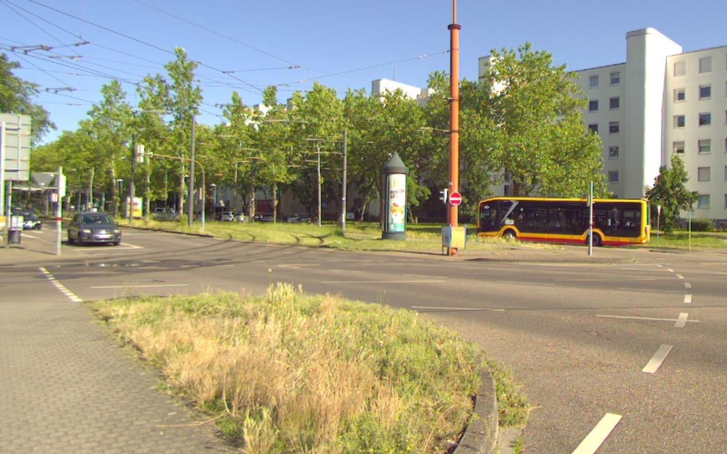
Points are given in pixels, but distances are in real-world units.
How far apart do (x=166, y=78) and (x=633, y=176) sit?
4545 cm

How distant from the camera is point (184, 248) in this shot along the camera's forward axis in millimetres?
25011

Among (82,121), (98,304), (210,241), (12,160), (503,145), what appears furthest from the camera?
(82,121)

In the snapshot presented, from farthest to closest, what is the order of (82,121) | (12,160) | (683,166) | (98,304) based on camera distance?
(82,121) > (683,166) > (12,160) > (98,304)

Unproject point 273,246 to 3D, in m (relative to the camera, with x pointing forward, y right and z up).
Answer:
(26.98, -3.98, -0.80)

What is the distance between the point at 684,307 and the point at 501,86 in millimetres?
41397

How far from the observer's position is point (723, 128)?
180 feet

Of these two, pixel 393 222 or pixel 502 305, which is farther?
pixel 393 222

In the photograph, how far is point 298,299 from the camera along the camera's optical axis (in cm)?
792

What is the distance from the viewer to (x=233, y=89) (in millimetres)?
69507

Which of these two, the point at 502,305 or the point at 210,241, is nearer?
the point at 502,305

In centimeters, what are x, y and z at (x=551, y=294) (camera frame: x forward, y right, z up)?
(1026, 343, -118)

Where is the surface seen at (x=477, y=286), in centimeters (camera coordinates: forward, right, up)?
(1127, 227, -114)

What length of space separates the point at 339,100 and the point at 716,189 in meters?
39.1

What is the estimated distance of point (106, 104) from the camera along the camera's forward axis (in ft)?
197

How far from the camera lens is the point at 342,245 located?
89.9ft

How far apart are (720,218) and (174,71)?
161 feet

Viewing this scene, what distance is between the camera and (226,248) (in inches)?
978

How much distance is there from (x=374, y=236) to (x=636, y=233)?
1742 centimetres

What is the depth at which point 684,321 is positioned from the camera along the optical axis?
7.53m

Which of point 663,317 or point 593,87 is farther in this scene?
point 593,87

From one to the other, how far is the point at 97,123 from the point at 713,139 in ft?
228

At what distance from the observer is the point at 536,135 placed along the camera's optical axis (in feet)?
144
